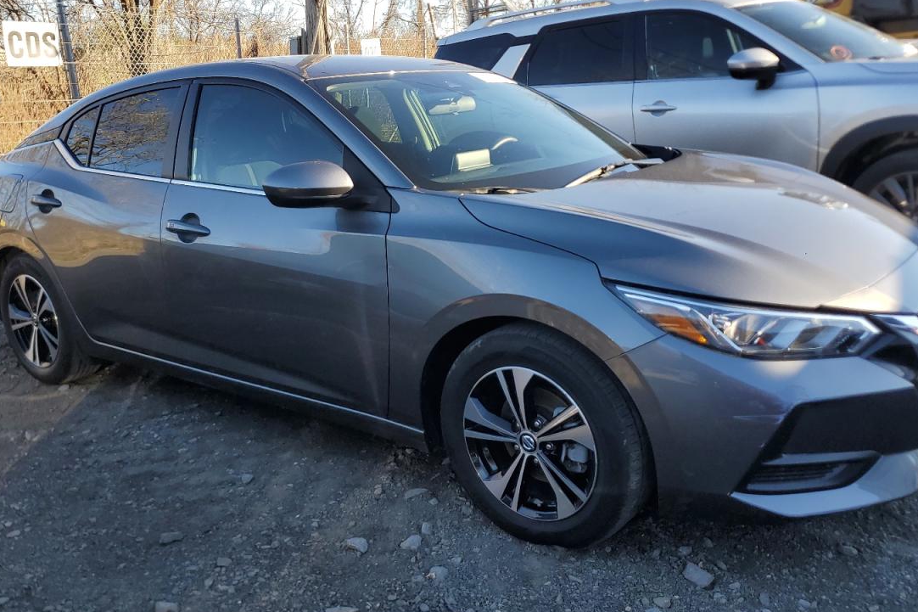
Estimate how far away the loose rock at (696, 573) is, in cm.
267.2
